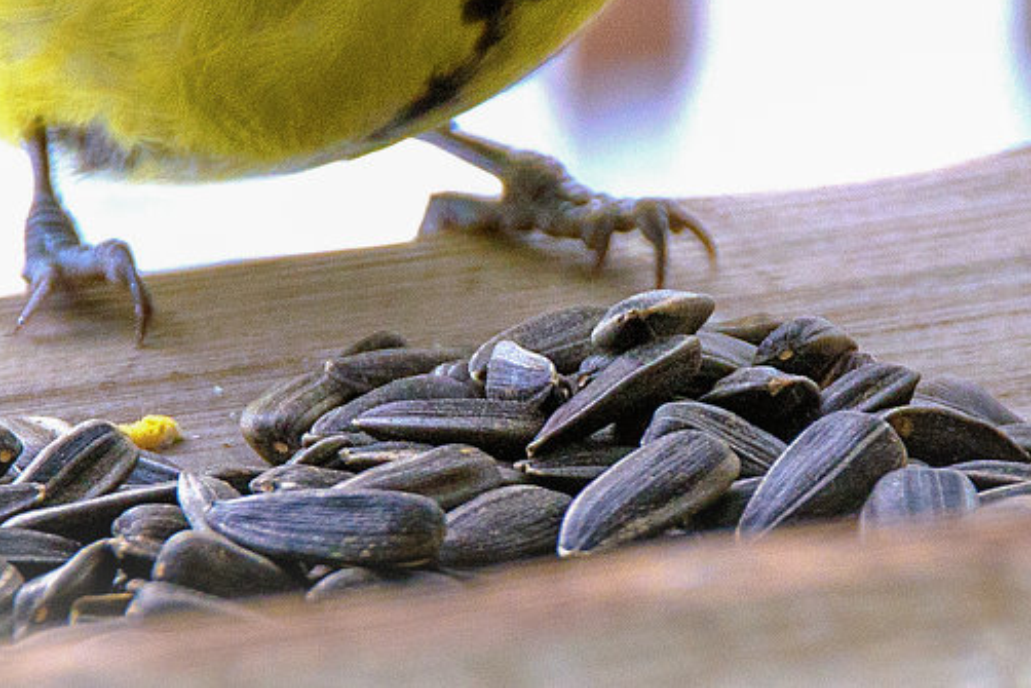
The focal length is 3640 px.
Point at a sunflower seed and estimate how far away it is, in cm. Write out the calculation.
Location: (335, 526)
Opposite edges: (212, 522), (444, 530)
Size in the image = √((444 − 212)² + (530 − 522)²) = 232 px
Actual size ≈ 1.2 cm
Depth = focal length × actual size ÷ size in the image = 3640 × 1.2 ÷ 232 = 18.8 cm
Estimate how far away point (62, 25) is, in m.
0.24
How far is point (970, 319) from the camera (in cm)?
22.4
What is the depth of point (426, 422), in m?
0.20
